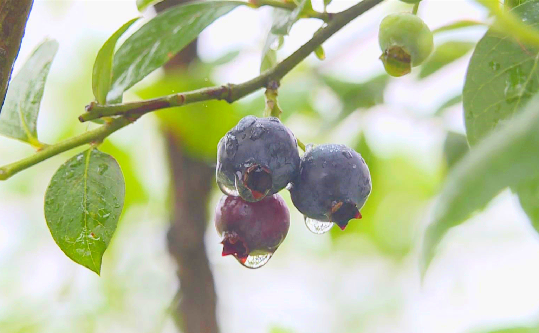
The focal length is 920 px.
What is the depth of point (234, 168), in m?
0.16
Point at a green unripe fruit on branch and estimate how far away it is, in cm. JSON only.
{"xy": [403, 42], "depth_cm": 17.1}
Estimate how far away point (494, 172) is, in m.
0.10
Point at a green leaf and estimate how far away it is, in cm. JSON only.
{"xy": [85, 206], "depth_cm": 17.4}
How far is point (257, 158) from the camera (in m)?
0.16
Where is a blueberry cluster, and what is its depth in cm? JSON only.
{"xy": [276, 170], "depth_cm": 16.1}
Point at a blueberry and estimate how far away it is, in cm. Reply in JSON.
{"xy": [331, 184], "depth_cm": 16.4}
